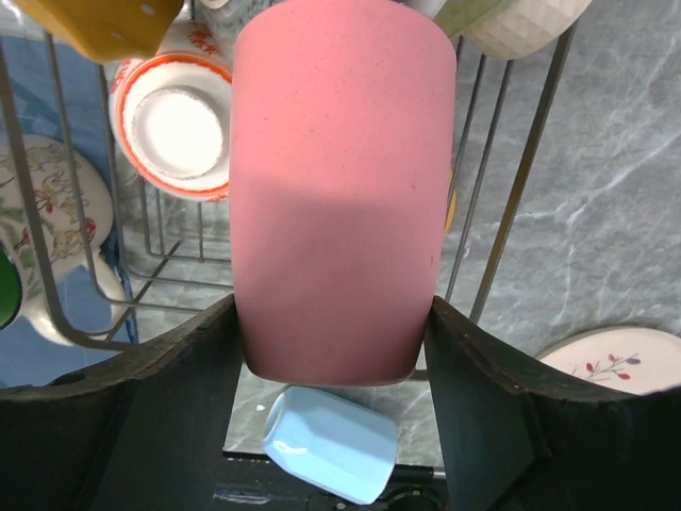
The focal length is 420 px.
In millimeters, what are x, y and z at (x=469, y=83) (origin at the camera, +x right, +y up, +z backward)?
(86, 120, -295)

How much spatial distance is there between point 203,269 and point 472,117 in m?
0.25

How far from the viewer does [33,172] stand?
0.859ft

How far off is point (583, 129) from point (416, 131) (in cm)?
26.0

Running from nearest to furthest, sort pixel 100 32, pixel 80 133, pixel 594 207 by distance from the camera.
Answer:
pixel 100 32, pixel 80 133, pixel 594 207

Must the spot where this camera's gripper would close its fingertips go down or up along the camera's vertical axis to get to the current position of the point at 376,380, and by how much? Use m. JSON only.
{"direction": "down", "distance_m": 0.019}

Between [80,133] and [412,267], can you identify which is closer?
[412,267]

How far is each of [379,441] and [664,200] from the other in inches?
12.59

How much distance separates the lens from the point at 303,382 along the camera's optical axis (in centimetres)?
12.1

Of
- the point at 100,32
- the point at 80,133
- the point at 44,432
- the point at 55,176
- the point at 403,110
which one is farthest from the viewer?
the point at 80,133

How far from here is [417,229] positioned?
11.8 cm

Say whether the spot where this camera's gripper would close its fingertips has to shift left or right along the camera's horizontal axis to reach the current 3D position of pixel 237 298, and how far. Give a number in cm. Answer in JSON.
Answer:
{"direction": "left", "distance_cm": 2.9}

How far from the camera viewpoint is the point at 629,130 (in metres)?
0.31

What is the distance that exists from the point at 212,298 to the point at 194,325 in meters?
0.28

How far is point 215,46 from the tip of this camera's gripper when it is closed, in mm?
171

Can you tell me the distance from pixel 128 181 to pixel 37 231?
0.11m

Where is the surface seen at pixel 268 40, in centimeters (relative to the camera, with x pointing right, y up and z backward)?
(-2.2, 5.8, -11.3)

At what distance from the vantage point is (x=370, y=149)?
110mm

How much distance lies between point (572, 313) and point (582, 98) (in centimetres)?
19.5

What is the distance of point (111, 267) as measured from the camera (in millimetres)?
347

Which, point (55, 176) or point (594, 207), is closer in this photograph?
point (55, 176)

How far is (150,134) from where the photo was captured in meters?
0.23

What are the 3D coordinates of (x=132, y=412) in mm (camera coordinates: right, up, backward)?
(-37, -27, -71)

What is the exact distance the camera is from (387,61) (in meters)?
0.11

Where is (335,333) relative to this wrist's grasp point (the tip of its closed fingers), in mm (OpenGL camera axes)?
(2, -4, 32)

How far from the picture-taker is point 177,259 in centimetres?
35.0
